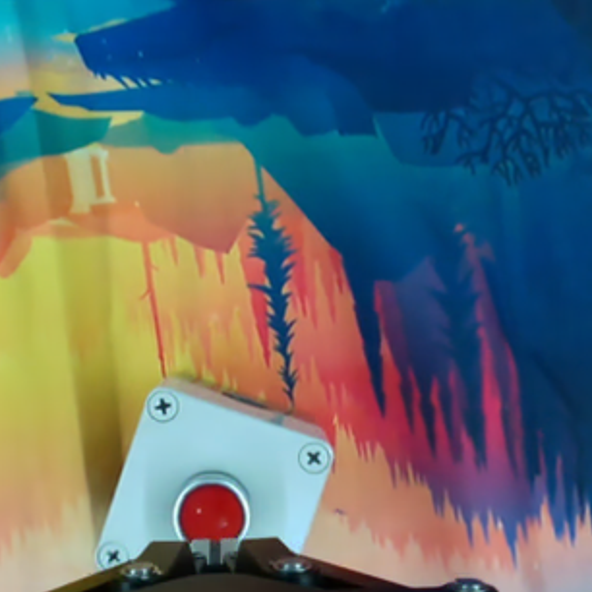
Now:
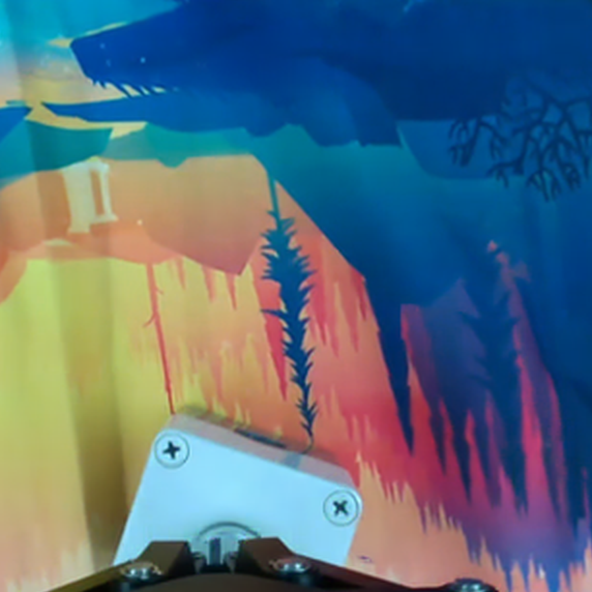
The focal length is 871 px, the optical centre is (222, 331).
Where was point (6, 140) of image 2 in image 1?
[14, 127]
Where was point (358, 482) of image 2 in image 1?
[334, 441]
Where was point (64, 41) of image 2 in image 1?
[69, 36]
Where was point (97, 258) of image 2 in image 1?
[97, 236]
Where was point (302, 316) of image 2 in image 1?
[285, 291]
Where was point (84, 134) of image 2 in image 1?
[85, 122]
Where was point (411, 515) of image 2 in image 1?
[382, 472]
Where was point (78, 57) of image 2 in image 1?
[81, 51]
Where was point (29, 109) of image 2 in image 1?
[36, 99]
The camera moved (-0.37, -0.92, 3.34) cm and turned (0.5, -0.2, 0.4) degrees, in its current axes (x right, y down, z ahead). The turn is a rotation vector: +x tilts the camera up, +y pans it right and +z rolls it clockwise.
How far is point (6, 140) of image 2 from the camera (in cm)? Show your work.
Same point in image 1: (14, 127)
Lens distortion: small
Without the rotation = (14, 127) rotated by (-0.5, 0.2, -0.4) degrees = (16, 137)
Disparity in x = 16 - 6 = 10 px
Pixels from centre = 16 - 222 = -206 px
Depth = (focal length * move right - pixels from centre * move ahead) / disparity = (871 * (-0.37) - (-206) * 3.34) / 10 = (-322.27 - (-688.04)) / 10 = 365.77 / 10 = 36.6 cm
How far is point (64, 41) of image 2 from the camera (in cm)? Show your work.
Same point in image 1: (69, 36)
Lens distortion: small
Without the rotation = (69, 36) rotated by (-0.5, 0.2, -0.4) degrees = (71, 46)
Disparity in x = 71 - 64 = 7 px, too small to triangulate
Depth: about 37.1 cm
